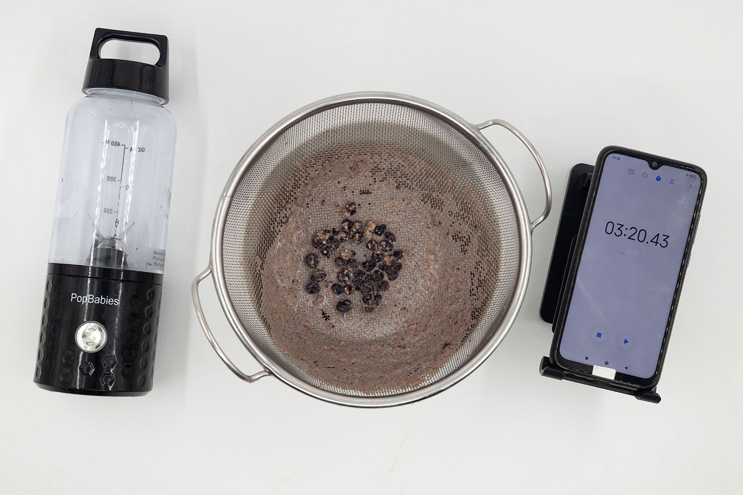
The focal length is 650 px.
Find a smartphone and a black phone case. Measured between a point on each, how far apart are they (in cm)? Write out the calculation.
Smartphone: at (628, 269), depth ≈ 44.2 cm
Black phone case: at (573, 255), depth ≈ 44.5 cm
Offset in the image plane ≈ 3.8 cm
Depth offset = 44.5 − 44.2 = 0.3 cm
Straight-line distance = √(offset in the image plane² + depth offset²) = √(3.8² + 0.3²) = 3.8 cm
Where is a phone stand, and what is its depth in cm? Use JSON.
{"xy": [561, 274], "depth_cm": 47.1}
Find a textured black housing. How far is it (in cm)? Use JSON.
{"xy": [118, 324], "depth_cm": 42.1}
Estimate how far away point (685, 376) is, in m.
0.490
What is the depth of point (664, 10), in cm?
49.1
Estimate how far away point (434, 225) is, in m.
0.479
